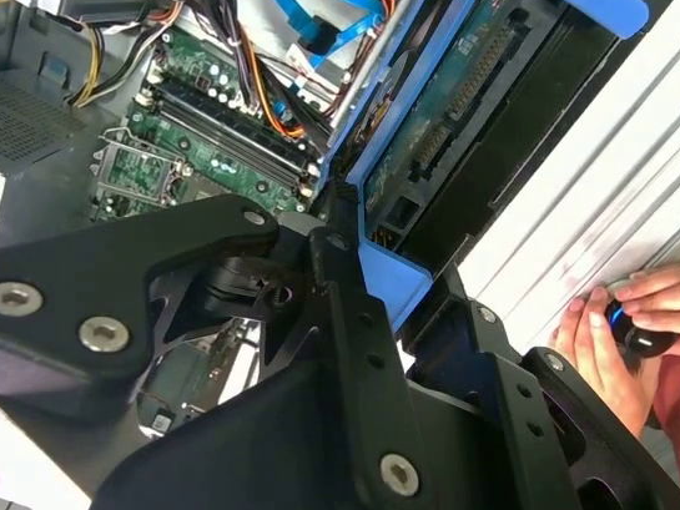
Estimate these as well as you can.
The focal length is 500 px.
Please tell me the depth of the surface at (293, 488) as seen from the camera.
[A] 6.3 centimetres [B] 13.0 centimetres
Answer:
[A]
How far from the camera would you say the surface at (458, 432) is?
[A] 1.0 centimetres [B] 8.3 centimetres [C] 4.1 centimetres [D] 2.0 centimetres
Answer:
[B]
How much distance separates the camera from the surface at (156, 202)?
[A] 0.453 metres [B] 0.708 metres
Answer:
[A]
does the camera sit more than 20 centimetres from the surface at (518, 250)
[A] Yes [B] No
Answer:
[A]
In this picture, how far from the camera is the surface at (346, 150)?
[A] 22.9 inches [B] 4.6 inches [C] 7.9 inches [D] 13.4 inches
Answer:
[C]
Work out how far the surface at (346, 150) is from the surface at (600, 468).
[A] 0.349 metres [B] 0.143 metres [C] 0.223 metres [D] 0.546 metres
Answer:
[B]
